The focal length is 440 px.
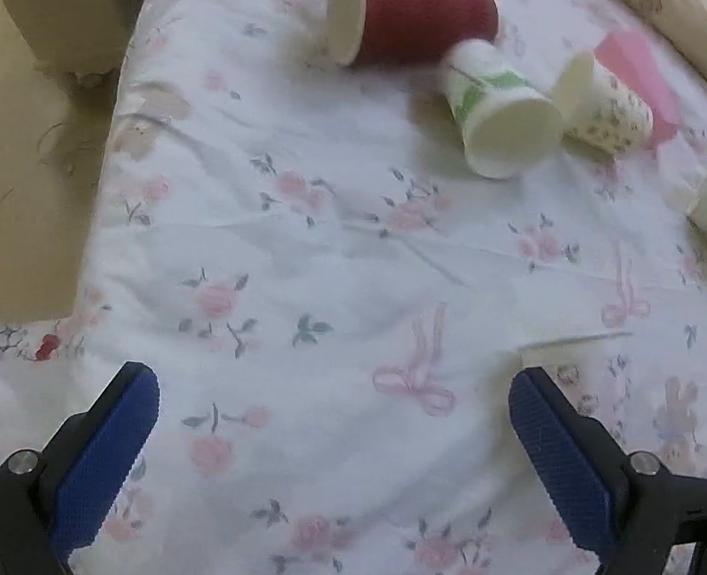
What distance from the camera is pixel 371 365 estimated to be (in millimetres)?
238

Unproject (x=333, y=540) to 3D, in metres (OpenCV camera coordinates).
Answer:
(-0.009, 0.130, 0.200)

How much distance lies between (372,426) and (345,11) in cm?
27.1

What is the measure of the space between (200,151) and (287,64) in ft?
0.335

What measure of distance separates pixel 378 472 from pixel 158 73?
29.7 cm

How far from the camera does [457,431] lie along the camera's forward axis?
0.232 m

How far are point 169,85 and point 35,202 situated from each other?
2.393ft

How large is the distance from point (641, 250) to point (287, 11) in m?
0.344

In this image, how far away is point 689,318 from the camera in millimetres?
272

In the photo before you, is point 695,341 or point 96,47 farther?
point 96,47

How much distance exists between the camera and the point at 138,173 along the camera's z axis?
24.4 cm

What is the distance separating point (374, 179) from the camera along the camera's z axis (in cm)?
27.6

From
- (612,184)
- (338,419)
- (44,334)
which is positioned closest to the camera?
(338,419)

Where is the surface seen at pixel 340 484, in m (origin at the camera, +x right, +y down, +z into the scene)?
(-0.006, 0.102, 0.212)

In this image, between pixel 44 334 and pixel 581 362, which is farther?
pixel 44 334

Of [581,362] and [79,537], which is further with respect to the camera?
[581,362]

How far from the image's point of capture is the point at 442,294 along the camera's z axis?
0.257 m

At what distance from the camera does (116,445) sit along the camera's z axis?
8.8cm

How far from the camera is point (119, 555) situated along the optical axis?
16.8 cm

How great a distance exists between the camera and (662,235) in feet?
0.958

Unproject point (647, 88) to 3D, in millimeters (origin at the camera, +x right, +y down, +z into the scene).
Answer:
(254, -160, 286)

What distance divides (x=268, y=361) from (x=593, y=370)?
0.203 metres

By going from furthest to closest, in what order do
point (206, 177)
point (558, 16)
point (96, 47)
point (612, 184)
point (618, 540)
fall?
point (96, 47) → point (558, 16) → point (612, 184) → point (206, 177) → point (618, 540)
